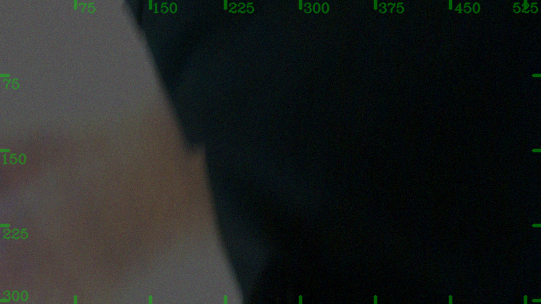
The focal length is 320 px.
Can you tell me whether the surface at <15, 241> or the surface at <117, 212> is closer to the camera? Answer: That would be the surface at <117, 212>.
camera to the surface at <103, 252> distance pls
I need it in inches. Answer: 7.7 in.
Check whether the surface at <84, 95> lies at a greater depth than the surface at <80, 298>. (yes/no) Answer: No
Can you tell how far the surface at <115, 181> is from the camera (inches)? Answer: Its depth is about 7.2 in.
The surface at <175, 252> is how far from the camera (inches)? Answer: Estimated at 6.9 in.
